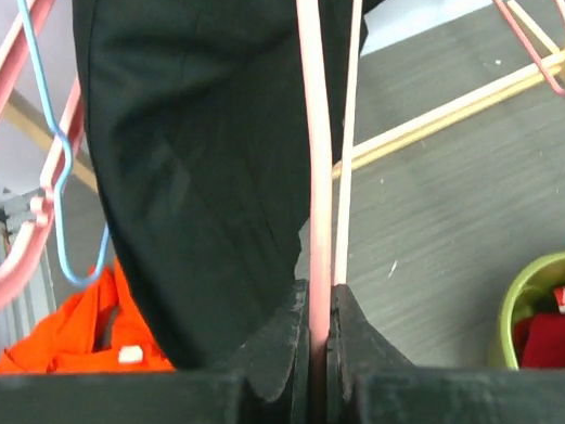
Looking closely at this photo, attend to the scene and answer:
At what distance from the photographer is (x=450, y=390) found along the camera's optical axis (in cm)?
3.2

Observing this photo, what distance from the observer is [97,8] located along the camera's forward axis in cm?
21.4

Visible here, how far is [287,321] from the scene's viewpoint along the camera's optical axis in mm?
103

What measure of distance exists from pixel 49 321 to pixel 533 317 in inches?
21.90

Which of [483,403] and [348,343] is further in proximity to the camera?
[348,343]

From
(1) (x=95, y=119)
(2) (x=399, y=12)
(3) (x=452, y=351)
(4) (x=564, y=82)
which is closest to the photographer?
(1) (x=95, y=119)

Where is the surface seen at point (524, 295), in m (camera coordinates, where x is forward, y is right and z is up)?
(0.423, 0.229, -0.079)

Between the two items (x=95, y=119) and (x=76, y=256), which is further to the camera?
(x=76, y=256)

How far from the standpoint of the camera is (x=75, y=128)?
0.292 meters

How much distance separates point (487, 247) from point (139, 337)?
1.434ft

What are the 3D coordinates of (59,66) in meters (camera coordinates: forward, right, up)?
(0.590, -0.268, 0.176)

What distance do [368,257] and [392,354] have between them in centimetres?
51.5

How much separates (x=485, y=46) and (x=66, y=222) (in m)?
0.675

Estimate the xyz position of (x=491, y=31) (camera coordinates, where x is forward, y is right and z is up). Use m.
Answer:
(0.696, 0.324, 0.279)

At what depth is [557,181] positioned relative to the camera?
1.902 feet

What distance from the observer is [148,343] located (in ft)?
1.855

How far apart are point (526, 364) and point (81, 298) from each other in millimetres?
504

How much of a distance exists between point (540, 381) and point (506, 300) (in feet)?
1.282

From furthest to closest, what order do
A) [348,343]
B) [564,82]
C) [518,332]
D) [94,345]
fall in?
[564,82]
[94,345]
[518,332]
[348,343]

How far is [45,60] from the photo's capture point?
1.891 ft

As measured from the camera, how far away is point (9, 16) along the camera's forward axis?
525mm

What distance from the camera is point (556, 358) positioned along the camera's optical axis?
414 millimetres

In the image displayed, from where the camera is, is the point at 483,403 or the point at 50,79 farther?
the point at 50,79
